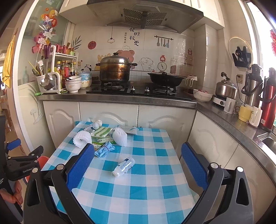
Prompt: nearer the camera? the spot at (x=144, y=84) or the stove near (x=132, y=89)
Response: The stove near (x=132, y=89).

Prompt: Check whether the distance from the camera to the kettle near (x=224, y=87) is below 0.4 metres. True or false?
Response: False.

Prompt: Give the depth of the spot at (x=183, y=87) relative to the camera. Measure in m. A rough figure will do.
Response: 1.06 metres.

